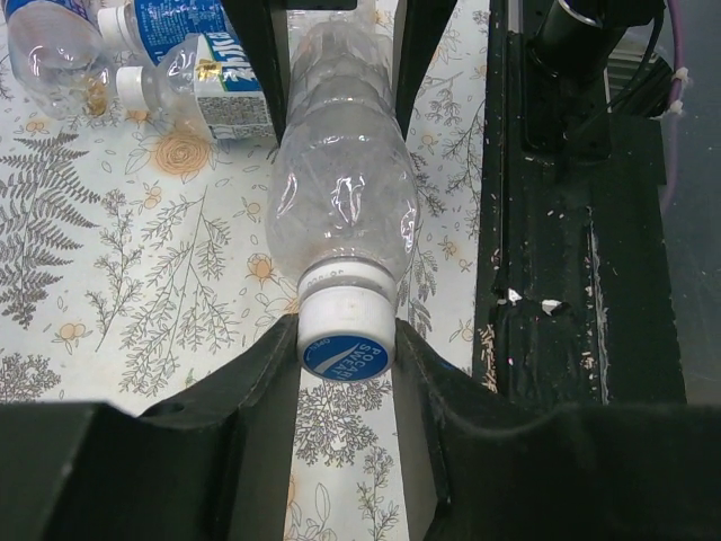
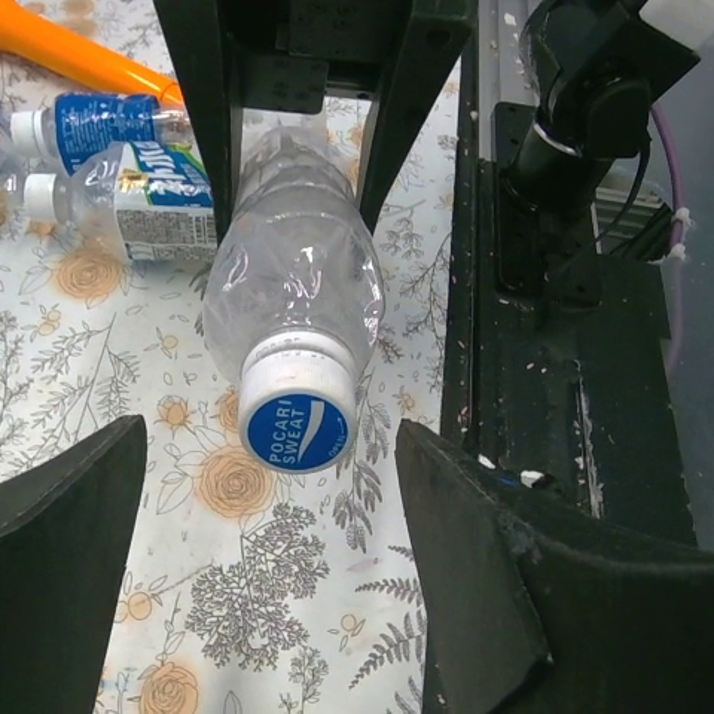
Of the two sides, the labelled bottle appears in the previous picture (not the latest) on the left.
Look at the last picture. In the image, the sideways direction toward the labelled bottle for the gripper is left.
